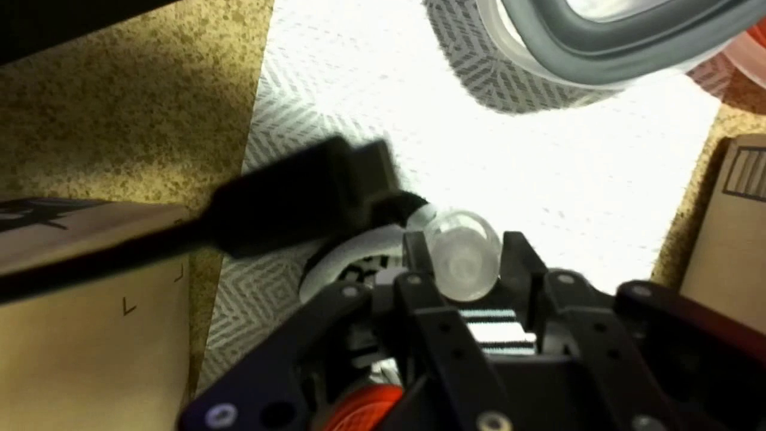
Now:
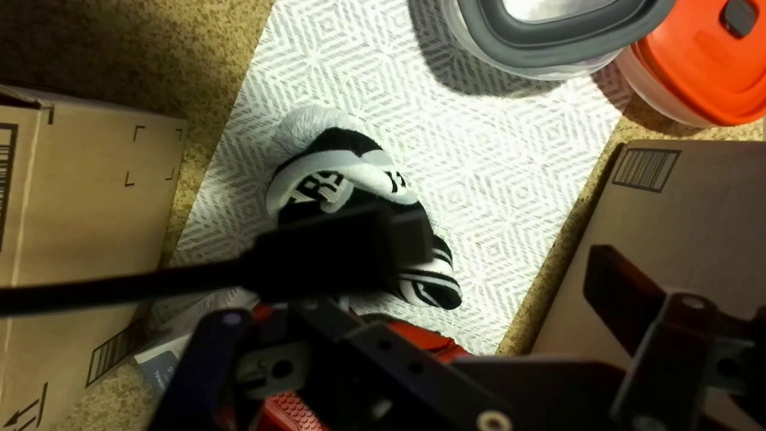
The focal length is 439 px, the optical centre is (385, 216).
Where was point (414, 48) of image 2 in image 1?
[445, 69]
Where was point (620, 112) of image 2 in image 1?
[718, 100]
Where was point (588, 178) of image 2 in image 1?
[686, 188]
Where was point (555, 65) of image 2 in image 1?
[645, 73]
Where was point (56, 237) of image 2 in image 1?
[53, 417]
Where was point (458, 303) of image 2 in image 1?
hidden
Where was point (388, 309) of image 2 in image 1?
hidden
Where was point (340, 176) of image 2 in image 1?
[385, 257]
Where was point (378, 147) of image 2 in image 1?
[422, 201]
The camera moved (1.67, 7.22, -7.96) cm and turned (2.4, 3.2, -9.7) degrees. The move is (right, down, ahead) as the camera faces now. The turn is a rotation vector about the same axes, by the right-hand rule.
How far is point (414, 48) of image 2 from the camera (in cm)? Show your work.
Same point in image 1: (445, 69)
Lens distortion: small
Corrected for the turn = (445, 69) rotated by (-2.4, -3.2, 9.7) degrees = (442, 100)
Shift in y = 100 - 48 = 52 px
Pixels from centre = 100 - 216 = -116 px
Depth = (focal length * move down - pixels from centre * move ahead) / shift = (439 * 7.22 - (-116) * (-7.96)) / 52 = (3169.58 - 923.36) / 52 = 2246.22 / 52 = 43.2 cm
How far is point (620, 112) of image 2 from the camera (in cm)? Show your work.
Same point in image 1: (718, 100)
Lens distortion: small
Corrected for the turn = (718, 100) rotated by (-2.4, -3.2, 9.7) degrees = (691, 176)
Shift in x = 691 - 620 = 71 px
Pixels from centre = 691 - 385 = 306 px
Depth = (focal length * move right - pixels from centre * move ahead) / shift = (439 * 1.67 - 306 * (-7.96)) / 71 = (733.13 - (-2435.76)) / 71 = 3168.89 / 71 = 44.6 cm
